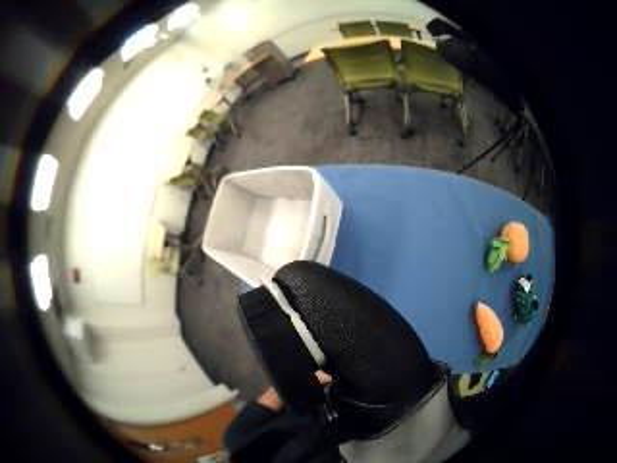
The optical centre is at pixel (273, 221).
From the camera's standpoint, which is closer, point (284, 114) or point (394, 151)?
point (394, 151)

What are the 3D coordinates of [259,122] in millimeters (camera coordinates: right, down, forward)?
(-233, -1571, 2089)

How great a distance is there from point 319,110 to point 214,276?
2420 millimetres

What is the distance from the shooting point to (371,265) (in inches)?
11.79

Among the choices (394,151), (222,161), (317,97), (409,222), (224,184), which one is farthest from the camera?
(222,161)

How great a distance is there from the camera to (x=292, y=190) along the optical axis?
39.5 centimetres

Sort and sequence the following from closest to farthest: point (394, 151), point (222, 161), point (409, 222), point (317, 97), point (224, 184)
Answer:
1. point (409, 222)
2. point (224, 184)
3. point (394, 151)
4. point (317, 97)
5. point (222, 161)

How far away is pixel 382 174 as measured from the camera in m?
0.324

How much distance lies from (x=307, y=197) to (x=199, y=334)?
8.617ft

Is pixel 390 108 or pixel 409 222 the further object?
pixel 390 108

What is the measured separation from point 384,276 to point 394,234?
0.100 metres

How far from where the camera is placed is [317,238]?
10.28 inches

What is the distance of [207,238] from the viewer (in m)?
0.475

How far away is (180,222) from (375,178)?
283.6 centimetres

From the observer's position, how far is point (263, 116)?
81.70 inches

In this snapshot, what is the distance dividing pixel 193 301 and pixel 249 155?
7.873 ft

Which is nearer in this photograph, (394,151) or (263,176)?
(263,176)

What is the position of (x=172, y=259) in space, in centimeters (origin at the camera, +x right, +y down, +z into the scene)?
(-159.3, 59.8, 202.3)

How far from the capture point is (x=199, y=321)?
184.6cm

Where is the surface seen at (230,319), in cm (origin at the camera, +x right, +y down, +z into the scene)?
(-50.7, 113.9, 150.1)

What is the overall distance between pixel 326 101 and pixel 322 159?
0.880 metres

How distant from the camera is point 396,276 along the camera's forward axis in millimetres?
260

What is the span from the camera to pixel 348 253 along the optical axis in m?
0.338
